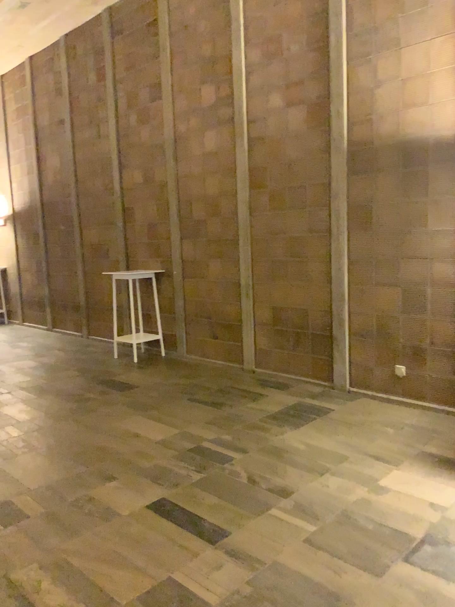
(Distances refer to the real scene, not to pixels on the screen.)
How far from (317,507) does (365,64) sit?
3.70 meters

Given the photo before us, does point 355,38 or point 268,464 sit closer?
point 268,464

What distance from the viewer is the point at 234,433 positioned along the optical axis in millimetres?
3996

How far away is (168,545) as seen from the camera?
2.57m

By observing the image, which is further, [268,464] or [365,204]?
[365,204]

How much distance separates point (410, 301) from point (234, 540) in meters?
2.70

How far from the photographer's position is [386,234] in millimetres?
4504

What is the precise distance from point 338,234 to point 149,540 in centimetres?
325

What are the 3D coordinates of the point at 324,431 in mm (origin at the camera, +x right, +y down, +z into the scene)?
(777, 1066, 3980)

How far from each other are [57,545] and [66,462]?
1005mm

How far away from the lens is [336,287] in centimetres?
491

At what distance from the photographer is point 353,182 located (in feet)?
15.4

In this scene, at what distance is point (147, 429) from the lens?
4.14m

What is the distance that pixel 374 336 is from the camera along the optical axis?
4711mm

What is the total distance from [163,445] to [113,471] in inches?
19.6

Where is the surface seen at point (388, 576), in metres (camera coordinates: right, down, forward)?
(0.74, 1.27, 2.28)

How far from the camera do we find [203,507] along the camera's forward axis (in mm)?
2912

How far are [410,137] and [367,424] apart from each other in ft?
7.94

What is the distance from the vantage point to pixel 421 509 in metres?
2.81

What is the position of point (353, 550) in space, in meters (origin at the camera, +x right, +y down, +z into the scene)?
(0.62, 1.25, 2.48)
